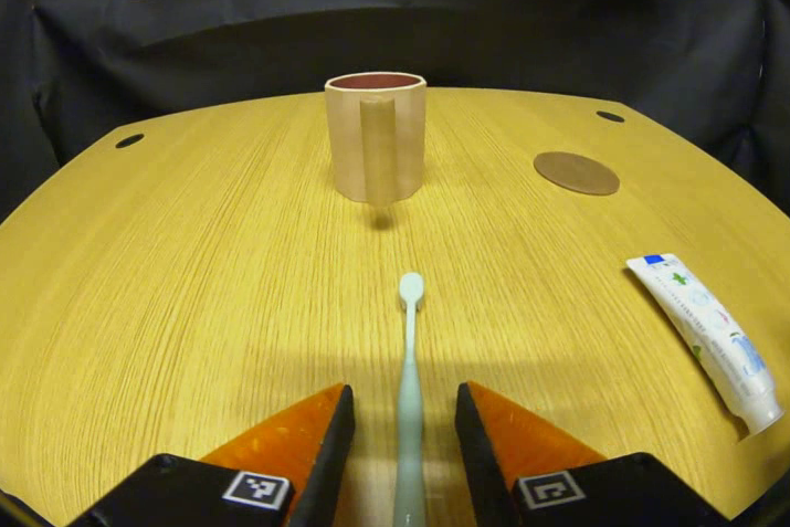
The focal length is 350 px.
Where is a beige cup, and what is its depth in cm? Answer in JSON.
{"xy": [400, 94], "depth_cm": 20.6}
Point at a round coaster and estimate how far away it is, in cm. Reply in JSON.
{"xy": [572, 171], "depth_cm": 32.3}
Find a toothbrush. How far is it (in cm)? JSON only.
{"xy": [410, 510], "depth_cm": 10.1}
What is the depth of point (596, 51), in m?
0.534
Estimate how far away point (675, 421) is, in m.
0.123
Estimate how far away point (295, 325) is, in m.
0.176
